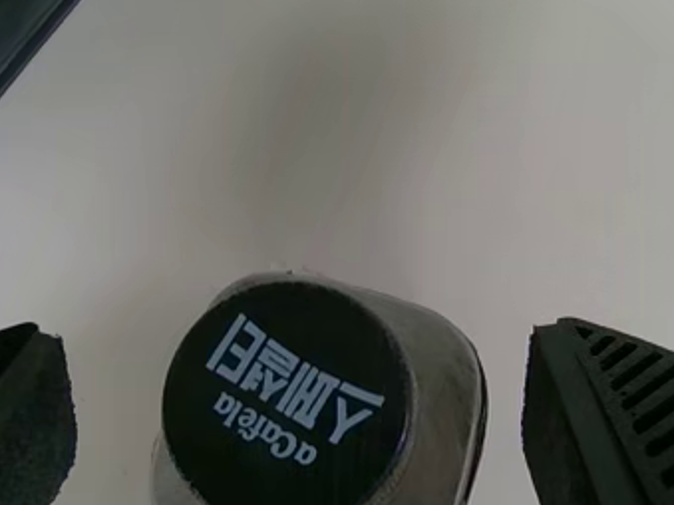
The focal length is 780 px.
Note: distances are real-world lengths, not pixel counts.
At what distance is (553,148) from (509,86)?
0.03 metres

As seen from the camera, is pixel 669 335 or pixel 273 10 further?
pixel 273 10

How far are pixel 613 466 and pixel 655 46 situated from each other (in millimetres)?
261

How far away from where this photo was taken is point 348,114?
1.007ft

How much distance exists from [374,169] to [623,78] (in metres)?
0.10

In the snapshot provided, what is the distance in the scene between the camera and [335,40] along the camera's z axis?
31.7cm

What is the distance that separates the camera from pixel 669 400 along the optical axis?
0.317ft

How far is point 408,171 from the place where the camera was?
298 millimetres

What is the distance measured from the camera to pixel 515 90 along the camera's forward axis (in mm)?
306

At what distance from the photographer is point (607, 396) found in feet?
0.32

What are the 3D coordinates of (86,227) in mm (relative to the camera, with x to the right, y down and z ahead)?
(-96, -9, 300)

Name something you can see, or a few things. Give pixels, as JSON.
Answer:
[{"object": "bottle", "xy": [319, 442]}]

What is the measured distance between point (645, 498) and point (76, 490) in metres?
0.23

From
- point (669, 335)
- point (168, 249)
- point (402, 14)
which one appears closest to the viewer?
point (669, 335)

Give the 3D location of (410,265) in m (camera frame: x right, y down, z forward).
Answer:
(0.027, 0.005, 0.288)

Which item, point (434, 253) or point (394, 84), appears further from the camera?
point (394, 84)

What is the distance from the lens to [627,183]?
0.29 metres

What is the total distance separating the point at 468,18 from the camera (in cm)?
31.6
